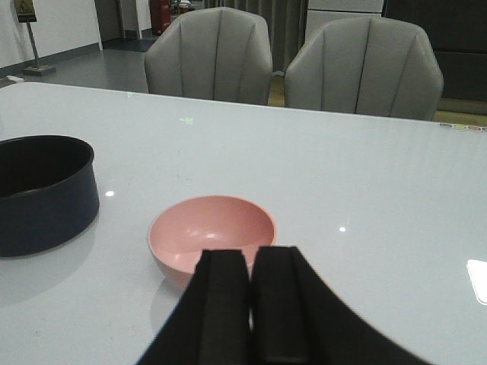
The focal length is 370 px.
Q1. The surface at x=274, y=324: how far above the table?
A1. 228 millimetres.

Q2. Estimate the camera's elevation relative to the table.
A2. 298 millimetres.

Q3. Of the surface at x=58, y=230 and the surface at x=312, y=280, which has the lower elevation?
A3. The surface at x=58, y=230.

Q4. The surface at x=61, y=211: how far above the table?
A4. 49 millimetres.

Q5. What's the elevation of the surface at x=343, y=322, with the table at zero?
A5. 233 millimetres.

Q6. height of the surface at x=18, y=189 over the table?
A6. 23 millimetres.

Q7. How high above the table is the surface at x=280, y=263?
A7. 224 millimetres.

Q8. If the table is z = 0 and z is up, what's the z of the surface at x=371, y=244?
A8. 0 millimetres.

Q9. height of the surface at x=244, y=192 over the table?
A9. 0 millimetres.

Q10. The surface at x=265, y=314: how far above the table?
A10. 227 millimetres.

